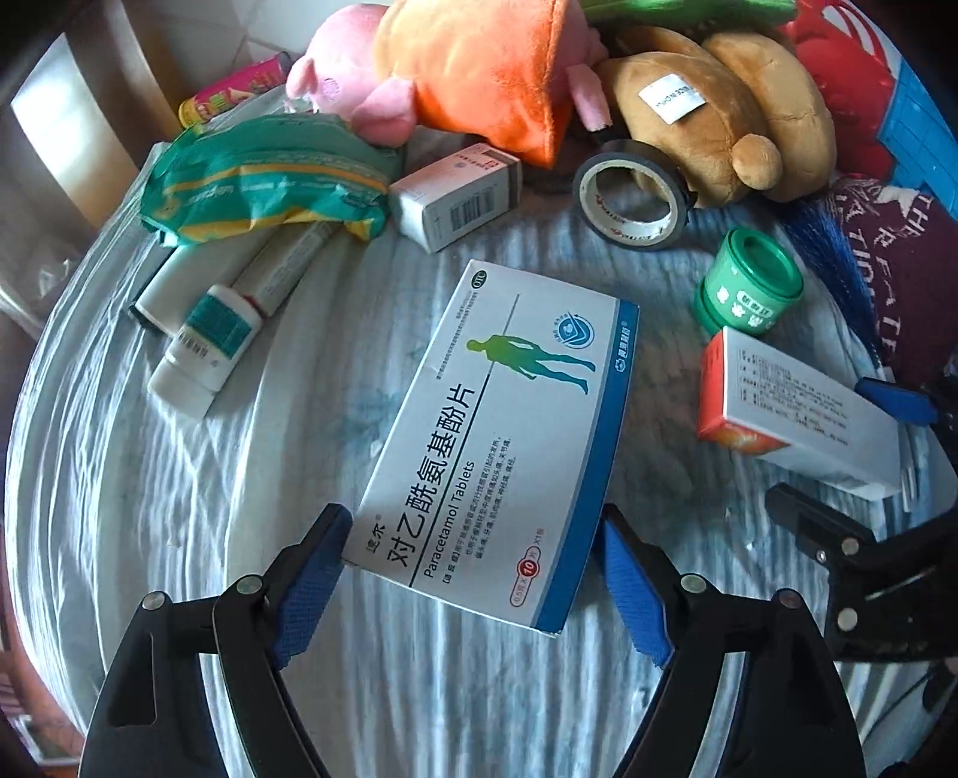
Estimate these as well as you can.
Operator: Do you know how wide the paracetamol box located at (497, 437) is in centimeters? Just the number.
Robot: 6.7
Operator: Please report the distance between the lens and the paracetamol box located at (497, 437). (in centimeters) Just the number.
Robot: 11.0
